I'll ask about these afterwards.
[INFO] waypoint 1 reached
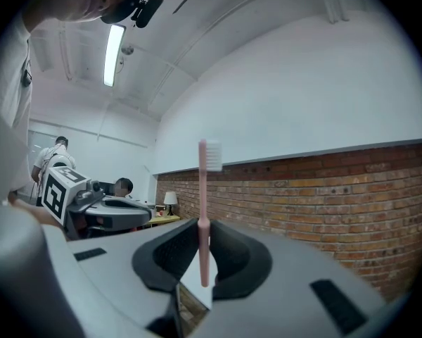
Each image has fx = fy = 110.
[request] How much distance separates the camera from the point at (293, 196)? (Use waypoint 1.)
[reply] Its depth is about 60.0 cm.
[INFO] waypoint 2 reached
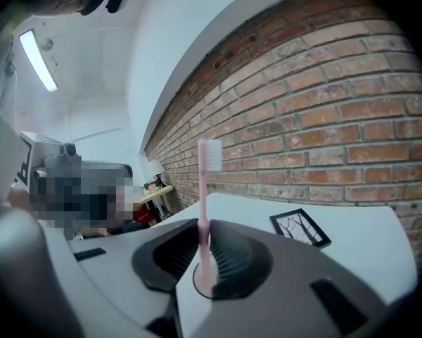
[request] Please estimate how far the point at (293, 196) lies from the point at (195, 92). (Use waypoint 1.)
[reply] I'd say 182.7 cm.
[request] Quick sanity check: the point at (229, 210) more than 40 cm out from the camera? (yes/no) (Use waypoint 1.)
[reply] yes
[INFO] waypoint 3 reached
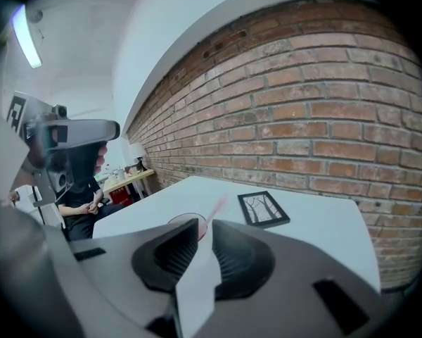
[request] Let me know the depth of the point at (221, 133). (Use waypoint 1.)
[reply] It's about 95.2 cm away.
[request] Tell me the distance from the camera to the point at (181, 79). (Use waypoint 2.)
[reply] About 45.8 cm.
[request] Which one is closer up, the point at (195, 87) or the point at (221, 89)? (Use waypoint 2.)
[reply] The point at (221, 89), I think.
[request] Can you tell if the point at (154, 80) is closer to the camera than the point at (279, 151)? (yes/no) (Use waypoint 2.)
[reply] no
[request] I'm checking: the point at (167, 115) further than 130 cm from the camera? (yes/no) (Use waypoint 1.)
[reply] yes
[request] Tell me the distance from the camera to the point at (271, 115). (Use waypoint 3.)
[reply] Roughly 30.8 cm.
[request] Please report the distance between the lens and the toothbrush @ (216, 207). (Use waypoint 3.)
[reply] I'd say 34.7 cm.
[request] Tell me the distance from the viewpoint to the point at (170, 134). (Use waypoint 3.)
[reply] Around 72.3 cm.
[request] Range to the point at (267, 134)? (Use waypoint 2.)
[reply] 33.3 cm.
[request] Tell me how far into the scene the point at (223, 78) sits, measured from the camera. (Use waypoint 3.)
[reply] The camera is 35.7 cm from the point at (223, 78).
